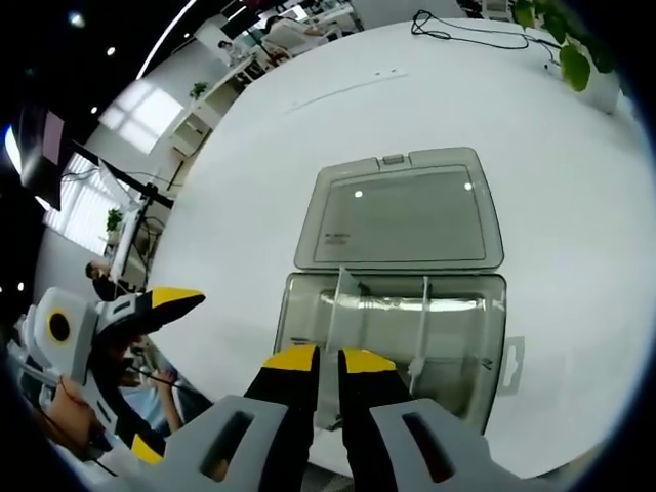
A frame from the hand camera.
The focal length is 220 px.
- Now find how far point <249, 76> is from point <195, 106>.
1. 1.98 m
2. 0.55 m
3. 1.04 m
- 3
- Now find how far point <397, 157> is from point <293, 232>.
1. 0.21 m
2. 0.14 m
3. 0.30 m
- 2
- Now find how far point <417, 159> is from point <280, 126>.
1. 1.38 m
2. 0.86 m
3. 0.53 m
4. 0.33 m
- 4
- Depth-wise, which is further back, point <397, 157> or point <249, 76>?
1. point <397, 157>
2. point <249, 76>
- 2
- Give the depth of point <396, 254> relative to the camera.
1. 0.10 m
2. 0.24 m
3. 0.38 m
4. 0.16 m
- 4
